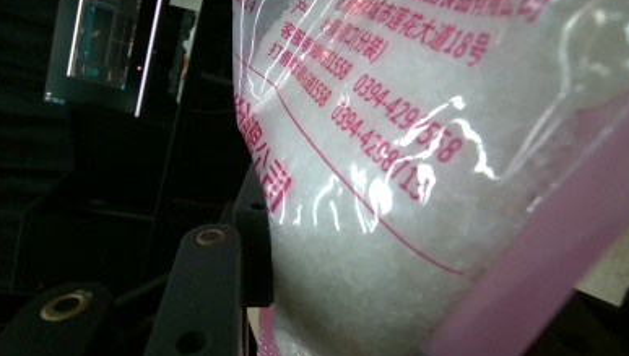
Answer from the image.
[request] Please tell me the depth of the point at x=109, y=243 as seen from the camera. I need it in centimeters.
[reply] 214.0 cm
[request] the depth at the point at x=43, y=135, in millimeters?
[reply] 2549 mm
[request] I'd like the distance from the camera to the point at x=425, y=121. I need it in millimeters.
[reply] 61 mm
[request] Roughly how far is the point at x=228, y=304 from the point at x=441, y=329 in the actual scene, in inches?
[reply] 1.4 in
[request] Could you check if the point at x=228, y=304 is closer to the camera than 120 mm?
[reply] Yes
